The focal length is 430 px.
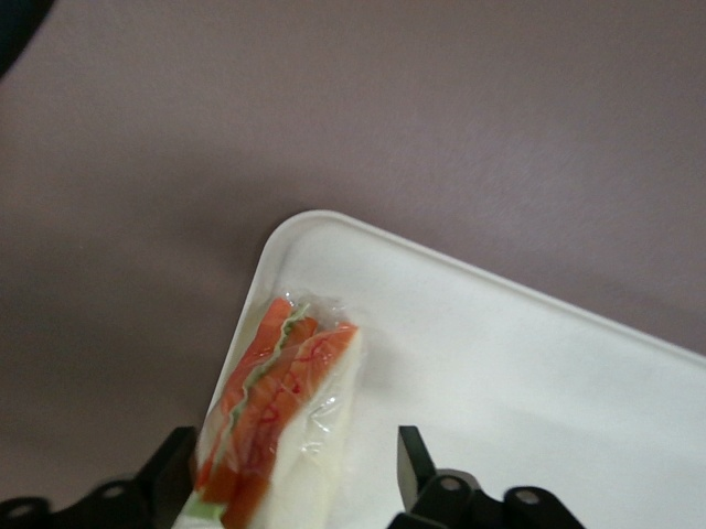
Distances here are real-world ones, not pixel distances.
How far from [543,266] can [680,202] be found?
0.080 metres

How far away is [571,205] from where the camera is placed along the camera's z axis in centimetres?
23.7

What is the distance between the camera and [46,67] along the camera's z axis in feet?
0.780

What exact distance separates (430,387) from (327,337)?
0.075m

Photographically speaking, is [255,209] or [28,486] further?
[28,486]

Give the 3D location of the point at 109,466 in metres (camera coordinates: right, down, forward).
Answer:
(-0.160, 0.128, 0.276)

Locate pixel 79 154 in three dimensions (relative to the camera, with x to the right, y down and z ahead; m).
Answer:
(-0.159, -0.066, 0.245)

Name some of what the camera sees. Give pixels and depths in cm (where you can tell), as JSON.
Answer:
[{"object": "clear-wrapped sandwich", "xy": [289, 388]}, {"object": "cream tray", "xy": [496, 353], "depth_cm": 25.0}]

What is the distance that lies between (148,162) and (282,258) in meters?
0.095

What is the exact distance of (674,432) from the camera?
25.3cm

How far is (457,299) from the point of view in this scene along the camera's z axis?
0.808 ft

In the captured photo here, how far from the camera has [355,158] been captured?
0.238 m

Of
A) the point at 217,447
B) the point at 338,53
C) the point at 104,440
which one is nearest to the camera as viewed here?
the point at 217,447

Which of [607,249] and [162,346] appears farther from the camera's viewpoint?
[162,346]

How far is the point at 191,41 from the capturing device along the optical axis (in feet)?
0.762

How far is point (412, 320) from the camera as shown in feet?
0.818

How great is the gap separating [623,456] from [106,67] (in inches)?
14.80

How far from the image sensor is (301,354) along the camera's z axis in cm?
20.9
